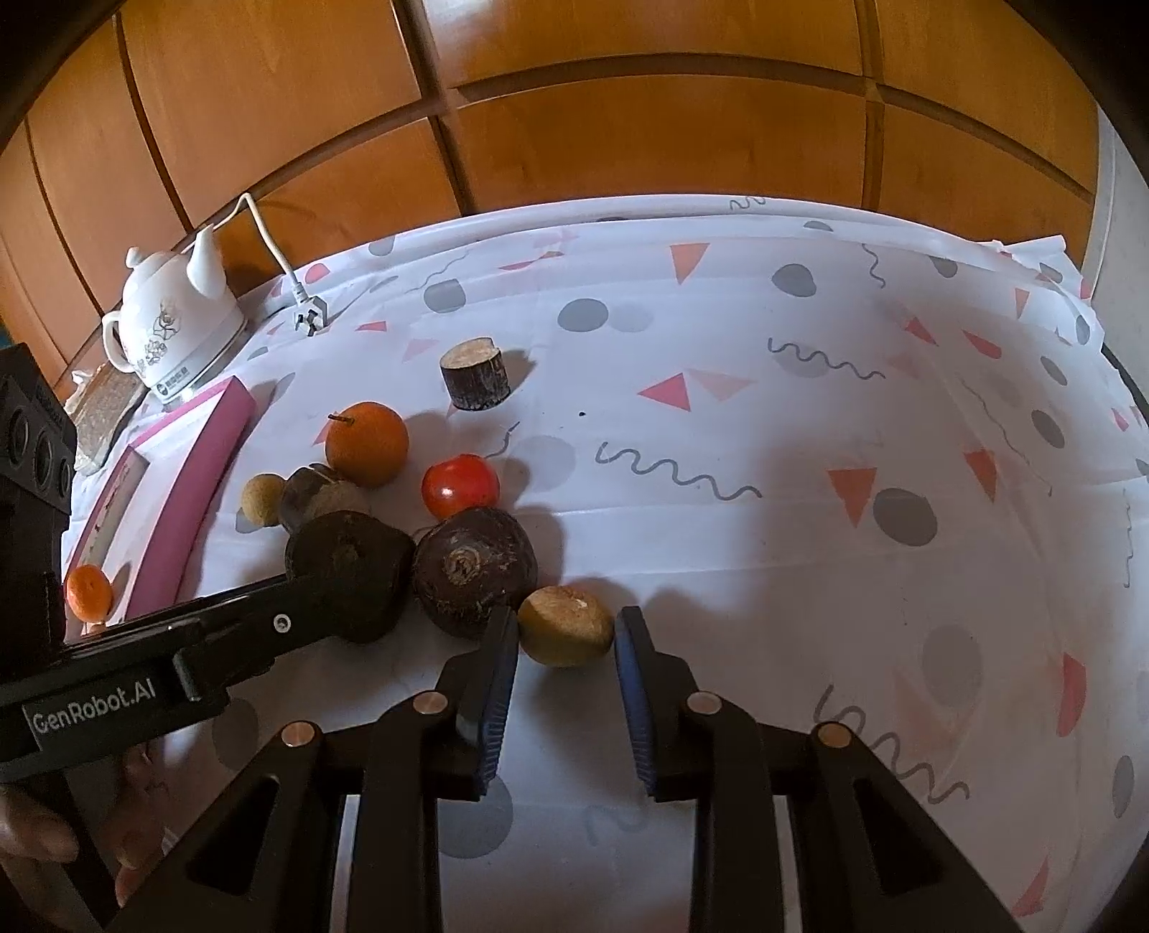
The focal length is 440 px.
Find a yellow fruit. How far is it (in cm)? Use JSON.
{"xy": [566, 625], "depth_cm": 12.0}
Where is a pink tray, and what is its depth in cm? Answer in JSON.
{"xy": [209, 474], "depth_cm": 20.9}
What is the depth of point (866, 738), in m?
0.096
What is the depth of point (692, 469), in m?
0.171
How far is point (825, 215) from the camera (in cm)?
28.7
